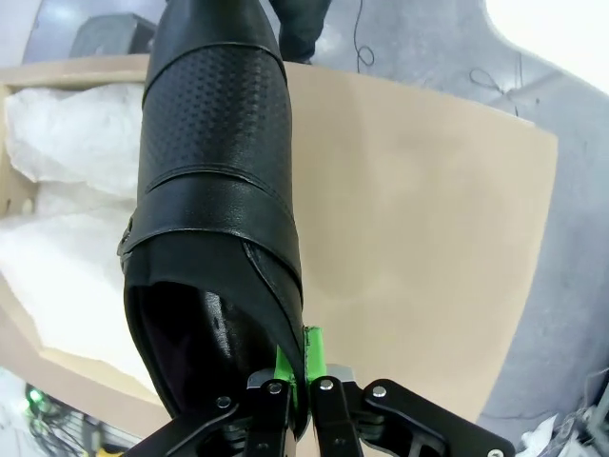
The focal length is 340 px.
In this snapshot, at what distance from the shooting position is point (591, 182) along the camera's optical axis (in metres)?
1.152

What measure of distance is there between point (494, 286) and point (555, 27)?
1.248 ft

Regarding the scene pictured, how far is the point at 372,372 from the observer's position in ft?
1.396

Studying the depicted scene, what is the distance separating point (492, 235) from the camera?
0.383m

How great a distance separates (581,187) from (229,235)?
164.9 cm

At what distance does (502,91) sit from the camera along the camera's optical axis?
3.775 feet

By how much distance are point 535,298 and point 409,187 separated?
1.292 metres

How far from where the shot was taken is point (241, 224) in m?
0.110

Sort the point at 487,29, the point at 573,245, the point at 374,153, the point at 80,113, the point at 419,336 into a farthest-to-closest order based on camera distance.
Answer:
1. the point at 573,245
2. the point at 487,29
3. the point at 419,336
4. the point at 374,153
5. the point at 80,113

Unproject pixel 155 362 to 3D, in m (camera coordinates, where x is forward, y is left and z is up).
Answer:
(0.117, 0.056, -0.047)

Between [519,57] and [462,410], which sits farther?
[519,57]

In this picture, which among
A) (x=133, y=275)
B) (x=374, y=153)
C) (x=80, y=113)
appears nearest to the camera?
(x=133, y=275)

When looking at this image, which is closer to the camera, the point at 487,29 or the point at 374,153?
the point at 374,153

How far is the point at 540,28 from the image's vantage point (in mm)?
329

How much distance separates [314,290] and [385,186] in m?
0.148

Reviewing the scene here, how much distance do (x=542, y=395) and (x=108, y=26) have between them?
2.414 m

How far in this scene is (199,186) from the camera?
0.113 meters

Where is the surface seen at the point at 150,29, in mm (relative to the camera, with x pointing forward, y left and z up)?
(904, 495, 677)

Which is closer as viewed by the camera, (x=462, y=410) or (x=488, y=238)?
(x=488, y=238)

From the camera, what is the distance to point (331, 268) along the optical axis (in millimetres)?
404

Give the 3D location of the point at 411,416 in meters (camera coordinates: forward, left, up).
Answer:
(0.086, -0.030, -0.050)

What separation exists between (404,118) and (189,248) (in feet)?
1.101

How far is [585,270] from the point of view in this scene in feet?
3.990
